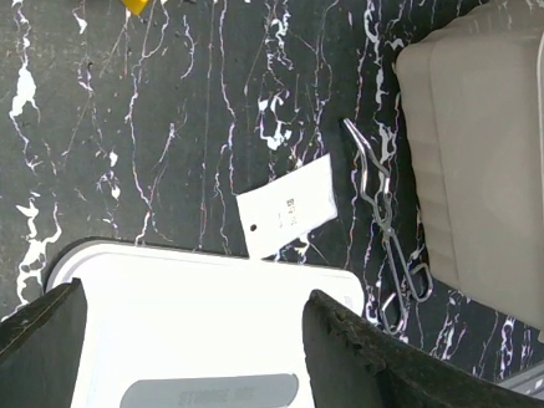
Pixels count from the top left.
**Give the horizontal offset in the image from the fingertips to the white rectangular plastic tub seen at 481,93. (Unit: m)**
0.21 meters right.

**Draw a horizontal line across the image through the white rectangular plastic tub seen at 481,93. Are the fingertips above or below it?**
Below.

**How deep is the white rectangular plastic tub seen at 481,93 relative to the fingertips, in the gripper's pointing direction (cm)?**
24 centimeters.

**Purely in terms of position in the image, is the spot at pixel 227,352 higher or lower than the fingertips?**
Lower.

